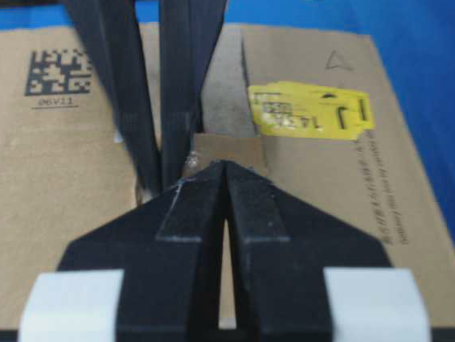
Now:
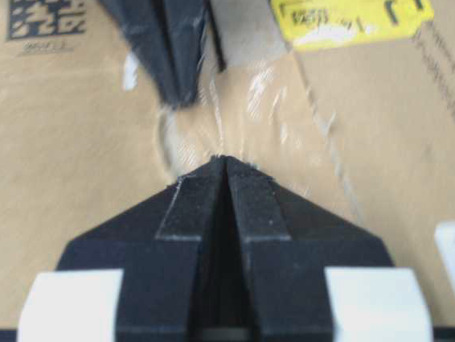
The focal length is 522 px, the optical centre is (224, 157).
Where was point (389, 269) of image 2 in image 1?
on the gripper
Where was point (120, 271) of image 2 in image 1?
on the gripper
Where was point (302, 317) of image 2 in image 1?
on the gripper
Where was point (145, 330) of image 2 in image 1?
on the gripper
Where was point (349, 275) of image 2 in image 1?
on the gripper
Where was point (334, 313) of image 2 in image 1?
on the gripper
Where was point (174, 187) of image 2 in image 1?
on the gripper
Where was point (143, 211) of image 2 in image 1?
on the gripper
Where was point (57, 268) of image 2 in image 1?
on the gripper
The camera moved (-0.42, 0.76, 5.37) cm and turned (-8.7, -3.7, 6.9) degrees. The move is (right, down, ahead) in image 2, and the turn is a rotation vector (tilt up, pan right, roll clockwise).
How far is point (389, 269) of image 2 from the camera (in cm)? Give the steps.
In image 1: it moves with the camera, so can't triangulate
Depth by eye: about 8.3 cm
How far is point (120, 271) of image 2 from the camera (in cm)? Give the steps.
In image 1: it moves with the camera, so can't triangulate
Depth by eye: about 8.7 cm
